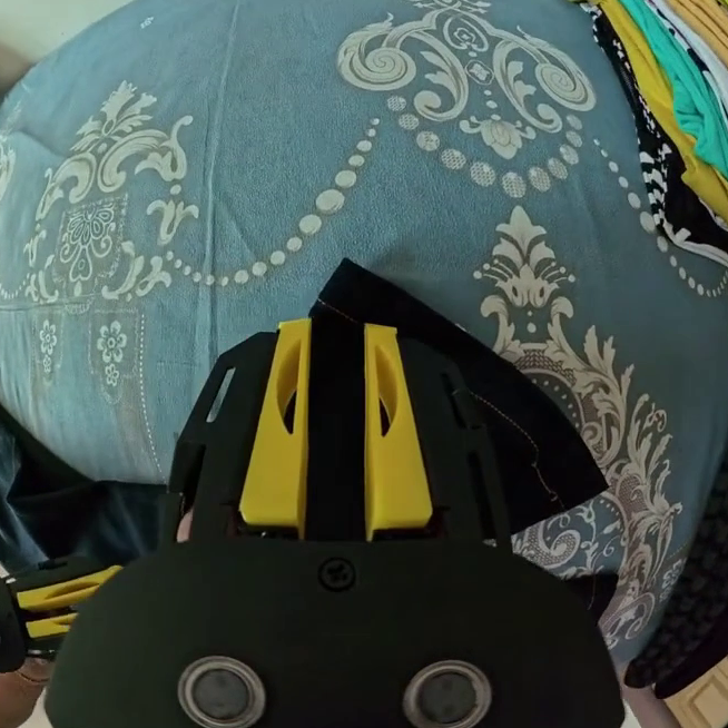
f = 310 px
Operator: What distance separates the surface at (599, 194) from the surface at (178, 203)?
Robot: 470 mm
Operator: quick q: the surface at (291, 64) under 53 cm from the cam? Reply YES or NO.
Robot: YES
